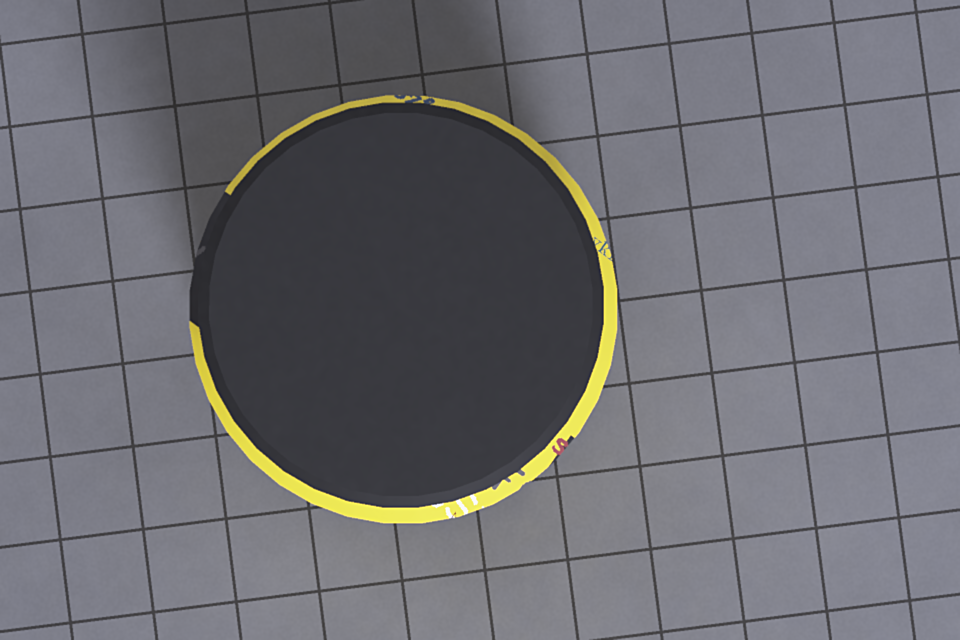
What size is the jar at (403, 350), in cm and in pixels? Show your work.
Real size ≈ 7.3 cm
Edges: (403, 96), (403, 522)
Size in pixels = 522 - 96 = 426 px
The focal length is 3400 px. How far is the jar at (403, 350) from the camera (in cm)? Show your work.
Depth = focal length × real size / size in pixels = 3400 × 7.3 / 426 = 58.3 cm
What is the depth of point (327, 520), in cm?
68.0
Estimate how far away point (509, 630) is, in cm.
67.9
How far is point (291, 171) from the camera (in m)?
0.56
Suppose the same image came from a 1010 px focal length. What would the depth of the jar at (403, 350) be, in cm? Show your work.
Depth = focal length × real size / size in pixels = 1010 × 7.3 / 426 = 17.3 cm
